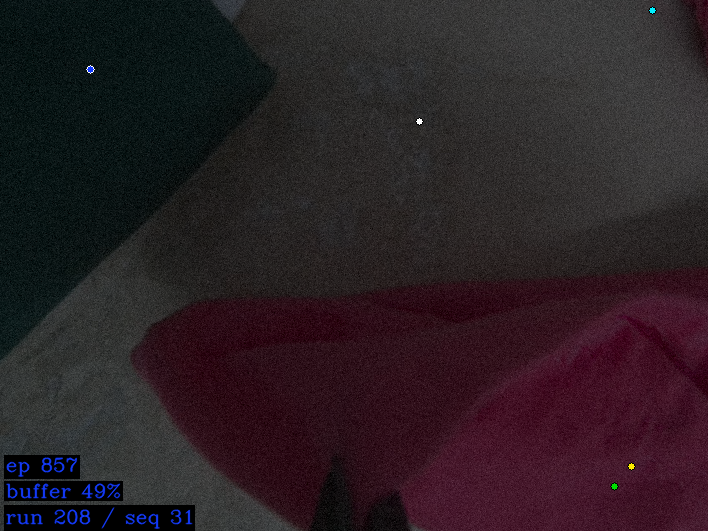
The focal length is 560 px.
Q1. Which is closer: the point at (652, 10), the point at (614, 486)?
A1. The point at (614, 486).

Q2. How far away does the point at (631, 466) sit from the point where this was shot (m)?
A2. 0.165 m.

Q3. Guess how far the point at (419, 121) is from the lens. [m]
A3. 0.203 m.

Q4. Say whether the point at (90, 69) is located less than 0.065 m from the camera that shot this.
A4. No.

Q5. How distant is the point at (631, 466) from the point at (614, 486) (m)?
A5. 0.007 m.

